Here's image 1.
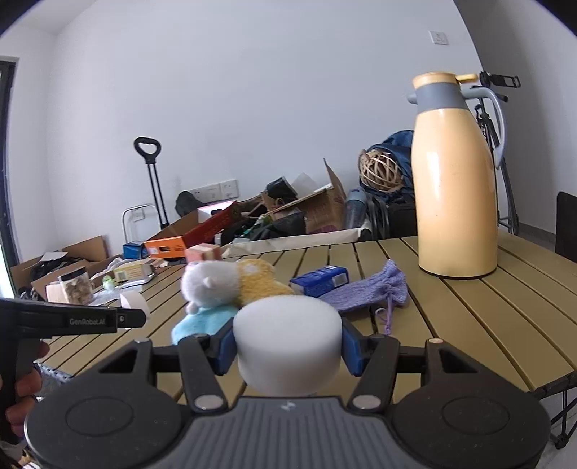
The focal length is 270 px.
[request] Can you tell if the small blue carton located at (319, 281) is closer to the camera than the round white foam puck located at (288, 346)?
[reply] no
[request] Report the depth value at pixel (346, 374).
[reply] 7.7 inches
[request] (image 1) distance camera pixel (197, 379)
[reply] 2.6 inches
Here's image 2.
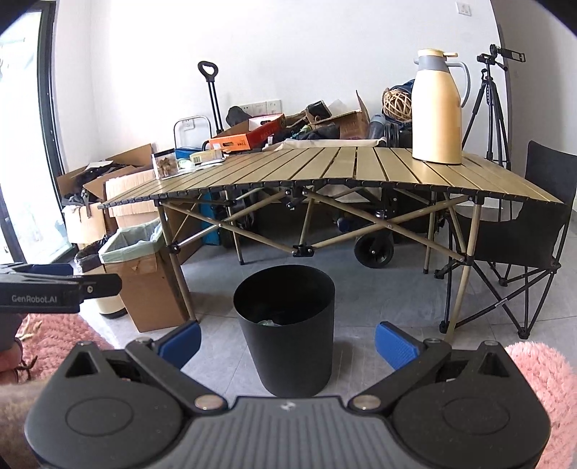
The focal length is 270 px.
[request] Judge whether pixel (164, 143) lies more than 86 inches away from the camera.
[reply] no
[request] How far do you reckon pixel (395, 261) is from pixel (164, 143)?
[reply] 65.6 inches
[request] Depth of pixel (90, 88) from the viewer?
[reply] 56.7 inches
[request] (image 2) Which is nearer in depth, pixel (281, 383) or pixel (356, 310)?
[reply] pixel (281, 383)
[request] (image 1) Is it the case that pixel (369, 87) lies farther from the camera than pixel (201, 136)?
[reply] no
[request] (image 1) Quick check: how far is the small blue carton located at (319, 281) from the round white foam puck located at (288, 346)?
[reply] 10.9 inches
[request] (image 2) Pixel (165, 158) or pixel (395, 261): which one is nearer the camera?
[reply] pixel (165, 158)
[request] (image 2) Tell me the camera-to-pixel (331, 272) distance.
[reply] 43.8 inches
